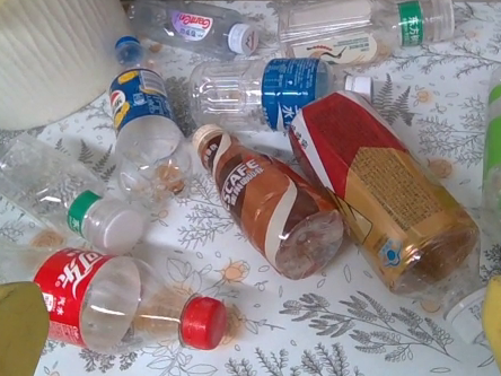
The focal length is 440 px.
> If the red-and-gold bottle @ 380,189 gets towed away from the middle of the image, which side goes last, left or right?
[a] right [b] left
b
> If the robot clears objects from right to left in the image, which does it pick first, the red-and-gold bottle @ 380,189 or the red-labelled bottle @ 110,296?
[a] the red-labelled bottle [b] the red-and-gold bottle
b
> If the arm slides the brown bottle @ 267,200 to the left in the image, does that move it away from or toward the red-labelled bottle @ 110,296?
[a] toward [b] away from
a
